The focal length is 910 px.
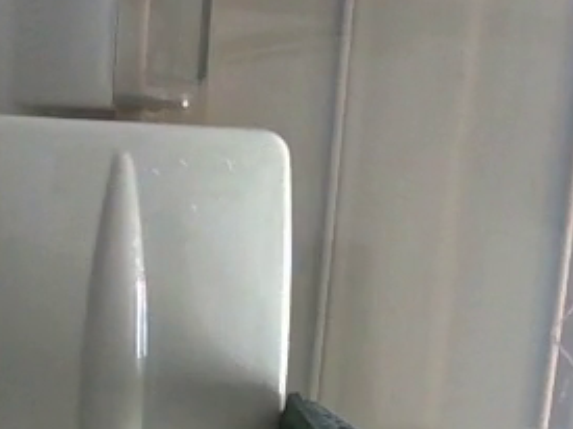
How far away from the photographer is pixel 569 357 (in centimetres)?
18.8

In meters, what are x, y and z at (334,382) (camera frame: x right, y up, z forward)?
(0.009, -0.033, 0.183)

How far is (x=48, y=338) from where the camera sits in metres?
0.138

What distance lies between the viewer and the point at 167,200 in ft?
0.467

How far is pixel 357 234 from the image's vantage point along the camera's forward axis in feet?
0.601

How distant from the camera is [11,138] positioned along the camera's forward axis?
0.454 feet

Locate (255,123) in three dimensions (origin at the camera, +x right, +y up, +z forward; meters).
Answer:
(-0.007, 0.017, 0.175)

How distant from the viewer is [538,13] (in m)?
0.186

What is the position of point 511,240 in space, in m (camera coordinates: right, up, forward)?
(0.041, -0.006, 0.187)

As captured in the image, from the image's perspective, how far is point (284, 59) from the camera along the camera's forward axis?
17.7 centimetres

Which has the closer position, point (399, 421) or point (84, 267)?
point (84, 267)

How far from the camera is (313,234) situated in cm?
18.1

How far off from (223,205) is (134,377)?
31mm

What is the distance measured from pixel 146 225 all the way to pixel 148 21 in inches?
1.46

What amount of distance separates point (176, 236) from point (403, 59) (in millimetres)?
65

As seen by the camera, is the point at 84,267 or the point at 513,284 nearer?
the point at 84,267

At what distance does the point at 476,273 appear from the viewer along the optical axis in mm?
186

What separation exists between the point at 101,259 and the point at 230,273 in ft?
0.068

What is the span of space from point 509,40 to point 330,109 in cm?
3.5
